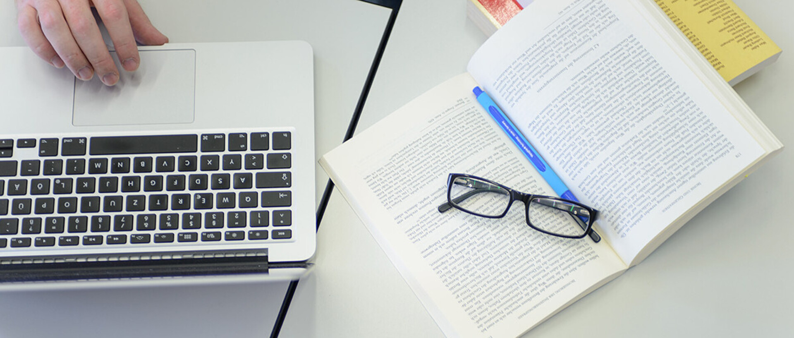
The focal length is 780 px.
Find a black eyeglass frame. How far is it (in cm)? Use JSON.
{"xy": [527, 202], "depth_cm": 64.7}
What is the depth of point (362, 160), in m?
0.667
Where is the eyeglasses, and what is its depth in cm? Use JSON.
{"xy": [535, 213], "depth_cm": 65.5}
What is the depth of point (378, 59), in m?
0.710
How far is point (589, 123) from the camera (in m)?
0.639
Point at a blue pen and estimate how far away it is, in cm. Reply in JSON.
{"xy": [526, 150], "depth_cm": 66.4}
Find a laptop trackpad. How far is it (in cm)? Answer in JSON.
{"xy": [140, 92], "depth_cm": 66.1}
